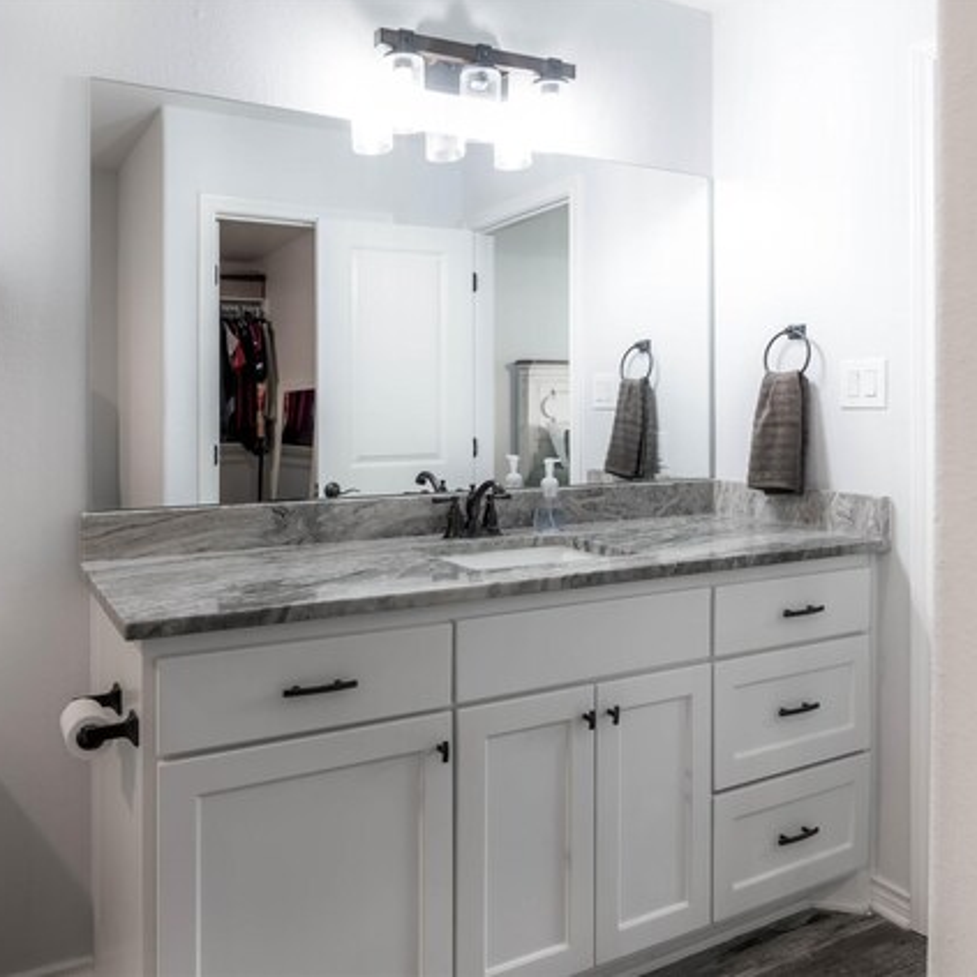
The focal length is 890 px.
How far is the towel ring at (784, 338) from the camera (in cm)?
241.0
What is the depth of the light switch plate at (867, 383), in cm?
223.6
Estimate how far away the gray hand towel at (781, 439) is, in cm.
236.9
